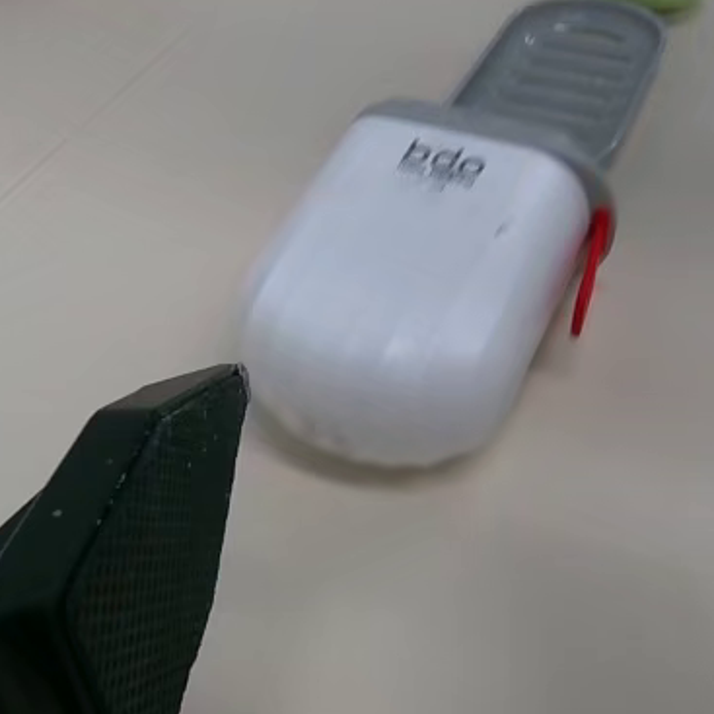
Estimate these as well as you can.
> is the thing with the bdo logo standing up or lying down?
lying down
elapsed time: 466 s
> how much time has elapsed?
466 seconds
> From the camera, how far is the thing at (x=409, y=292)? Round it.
0.16 metres
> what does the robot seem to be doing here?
maybe reaching for the white and grey container
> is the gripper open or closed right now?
can't really tell, since only one dark finger is clearly in view.
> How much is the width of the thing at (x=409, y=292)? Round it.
0.06 metres
